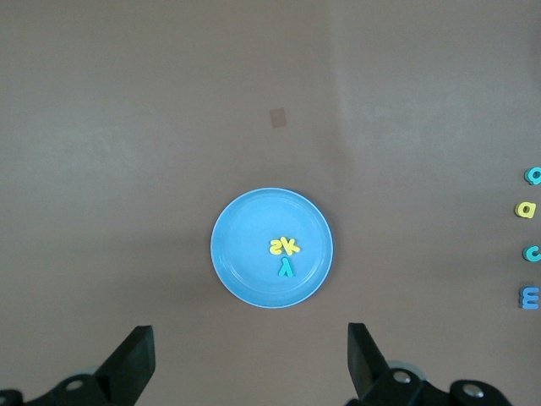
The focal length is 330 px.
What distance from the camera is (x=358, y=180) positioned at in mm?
531

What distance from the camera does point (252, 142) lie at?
538 mm

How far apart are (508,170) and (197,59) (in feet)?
1.73

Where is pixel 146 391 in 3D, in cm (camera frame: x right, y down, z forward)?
(-23.2, 33.8, 59.6)

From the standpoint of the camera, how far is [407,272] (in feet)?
1.77

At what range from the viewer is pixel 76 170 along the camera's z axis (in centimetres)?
56.5

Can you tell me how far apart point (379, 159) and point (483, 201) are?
7.04 inches

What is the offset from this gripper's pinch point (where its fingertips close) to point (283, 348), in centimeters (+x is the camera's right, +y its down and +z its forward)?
(2.8, 18.5, 40.4)

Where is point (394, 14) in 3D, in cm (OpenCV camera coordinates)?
(18.7, -29.7, 50.2)

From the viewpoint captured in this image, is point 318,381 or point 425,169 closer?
point 425,169

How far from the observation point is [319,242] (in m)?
0.54

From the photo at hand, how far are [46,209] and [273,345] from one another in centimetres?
46.8

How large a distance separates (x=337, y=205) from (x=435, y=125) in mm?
198

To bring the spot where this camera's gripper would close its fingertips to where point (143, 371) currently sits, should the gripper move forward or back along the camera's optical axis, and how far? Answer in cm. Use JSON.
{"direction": "back", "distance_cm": 2.6}

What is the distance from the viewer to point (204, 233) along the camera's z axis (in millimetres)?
559

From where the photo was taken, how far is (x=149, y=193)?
56.0 centimetres

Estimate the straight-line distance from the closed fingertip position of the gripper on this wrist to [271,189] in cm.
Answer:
36.7

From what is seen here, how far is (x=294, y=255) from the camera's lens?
0.54 m

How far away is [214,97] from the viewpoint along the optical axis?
0.54 m

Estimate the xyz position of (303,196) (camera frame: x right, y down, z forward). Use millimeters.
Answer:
(50, -17, 541)

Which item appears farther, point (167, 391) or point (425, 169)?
point (167, 391)

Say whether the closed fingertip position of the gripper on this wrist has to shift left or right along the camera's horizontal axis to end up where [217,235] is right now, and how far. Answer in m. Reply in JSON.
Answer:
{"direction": "left", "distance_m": 0.081}

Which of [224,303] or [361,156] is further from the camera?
[224,303]

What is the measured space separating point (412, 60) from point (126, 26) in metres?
0.46

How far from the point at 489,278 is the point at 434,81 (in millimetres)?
330
